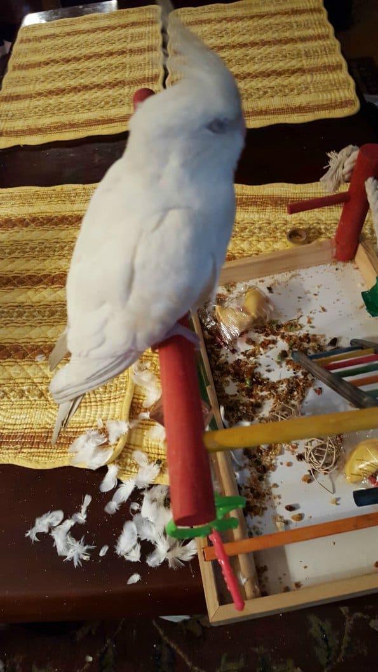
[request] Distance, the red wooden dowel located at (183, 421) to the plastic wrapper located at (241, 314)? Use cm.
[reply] 24 centimetres
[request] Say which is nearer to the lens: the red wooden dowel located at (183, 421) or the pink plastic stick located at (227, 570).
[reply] the red wooden dowel
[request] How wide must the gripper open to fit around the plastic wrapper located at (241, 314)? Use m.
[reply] 0.03 metres
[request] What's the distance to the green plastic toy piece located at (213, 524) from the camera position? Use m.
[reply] 0.32 metres
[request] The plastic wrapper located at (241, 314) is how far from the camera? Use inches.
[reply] 18 inches
